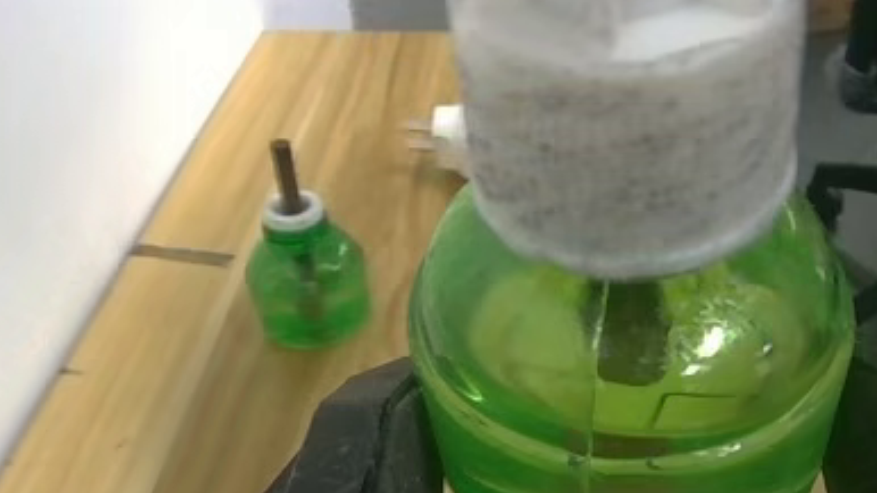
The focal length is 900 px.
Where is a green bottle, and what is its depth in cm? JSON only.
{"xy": [632, 432], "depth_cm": 7.3}
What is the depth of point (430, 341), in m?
0.08
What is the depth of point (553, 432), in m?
0.07
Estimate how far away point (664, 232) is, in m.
0.06
